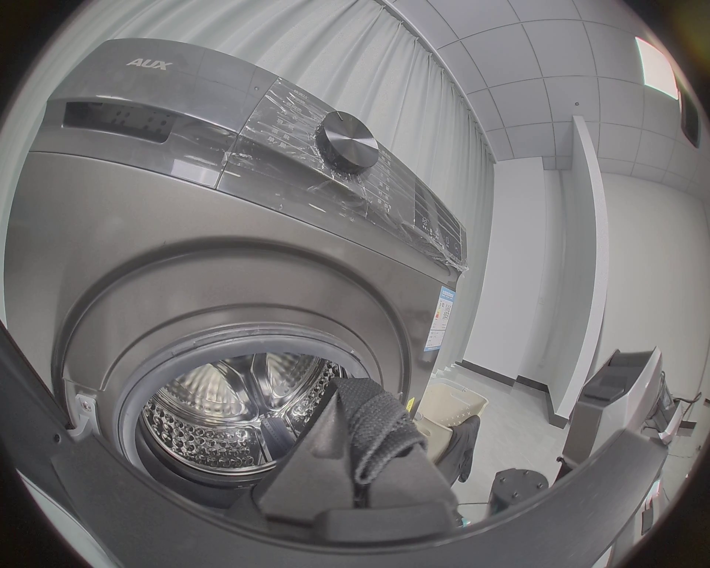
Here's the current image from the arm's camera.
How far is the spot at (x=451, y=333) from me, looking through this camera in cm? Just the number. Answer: 176.5
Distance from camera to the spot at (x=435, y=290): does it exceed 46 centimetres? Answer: No.
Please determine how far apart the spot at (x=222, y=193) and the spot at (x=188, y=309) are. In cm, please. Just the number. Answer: 8.7
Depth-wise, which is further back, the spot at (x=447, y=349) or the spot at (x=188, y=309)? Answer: spot at (x=447, y=349)
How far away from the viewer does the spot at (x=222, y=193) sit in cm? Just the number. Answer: 10.5
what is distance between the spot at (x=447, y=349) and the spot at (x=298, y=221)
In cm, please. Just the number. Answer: 204.6
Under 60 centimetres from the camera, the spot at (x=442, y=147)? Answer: No.
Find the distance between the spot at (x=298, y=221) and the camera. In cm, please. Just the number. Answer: 14.1
